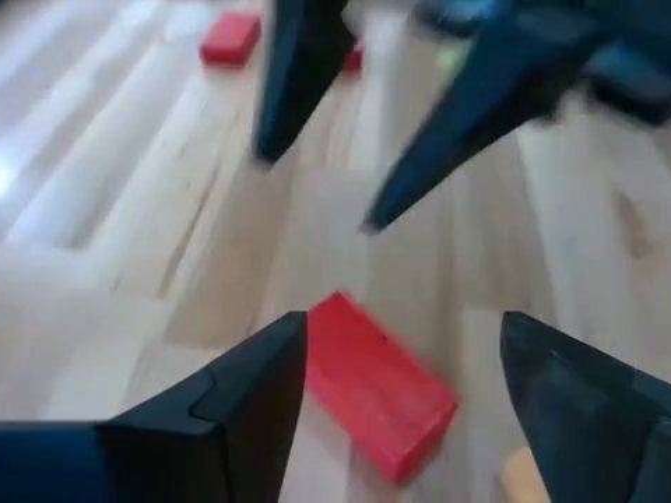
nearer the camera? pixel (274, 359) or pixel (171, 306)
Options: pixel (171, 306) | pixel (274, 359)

pixel (274, 359)

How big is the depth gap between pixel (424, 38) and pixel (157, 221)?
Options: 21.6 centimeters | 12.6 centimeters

12.6 centimeters

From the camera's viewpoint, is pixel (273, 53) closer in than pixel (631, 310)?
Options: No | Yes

Yes

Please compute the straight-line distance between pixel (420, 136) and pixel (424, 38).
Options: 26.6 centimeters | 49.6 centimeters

26.6 centimeters

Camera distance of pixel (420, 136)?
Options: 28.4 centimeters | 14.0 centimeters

14.0 centimeters

